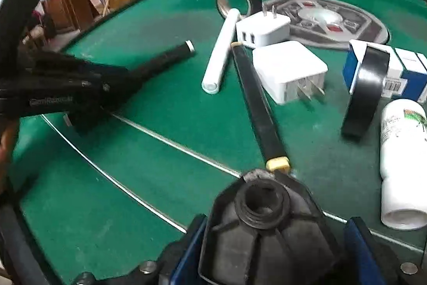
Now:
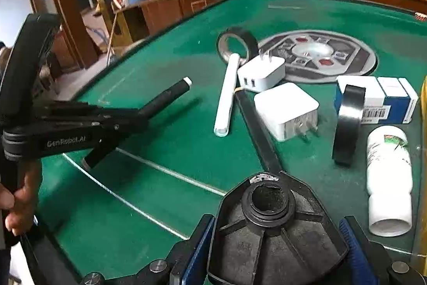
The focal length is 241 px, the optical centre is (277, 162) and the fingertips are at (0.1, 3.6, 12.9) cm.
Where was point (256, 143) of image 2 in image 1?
[249, 105]
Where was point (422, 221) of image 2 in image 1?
out of view
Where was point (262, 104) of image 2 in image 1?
[262, 59]
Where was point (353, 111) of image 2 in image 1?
[374, 77]
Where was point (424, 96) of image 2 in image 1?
out of view
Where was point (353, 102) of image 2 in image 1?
[376, 64]
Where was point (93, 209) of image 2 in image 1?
[63, 174]
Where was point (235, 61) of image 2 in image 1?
[234, 16]
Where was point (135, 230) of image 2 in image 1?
[105, 200]
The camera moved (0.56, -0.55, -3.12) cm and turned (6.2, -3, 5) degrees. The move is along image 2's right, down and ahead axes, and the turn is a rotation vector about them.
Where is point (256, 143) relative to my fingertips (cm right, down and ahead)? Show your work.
Match in image 1: (249, 105)
Lens distortion: too large to triangulate
Depth by eye ~ 20.0 cm
Right of the camera = (x - centre x) * depth / focal length = (256 - 277) * 20.0 / 241 = -1.7 cm
Down from the camera = (y - centre y) * depth / focal length = (143 - 162) * 20.0 / 241 = -1.6 cm
Offset = (right, down, depth) - fingertips = (-1.7, -1.6, 20.0) - (0.1, 3.6, 12.9) = (-1.8, -5.2, 7.1) cm
Would closing now pinch that exact spot? no
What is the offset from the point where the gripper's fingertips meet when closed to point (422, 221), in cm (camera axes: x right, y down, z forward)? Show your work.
Match in image 1: out of view, so can't triangulate
Depth by eye ~ 13.2 cm
Right of the camera ~ 9.4 cm
Down from the camera ~ 3.8 cm
Offset = (right, down, depth) - fingertips = (9.4, 3.8, 13.2) - (0.1, 3.6, 12.9) = (9.3, 0.2, 0.3) cm
Would closing now pinch that exact spot? no
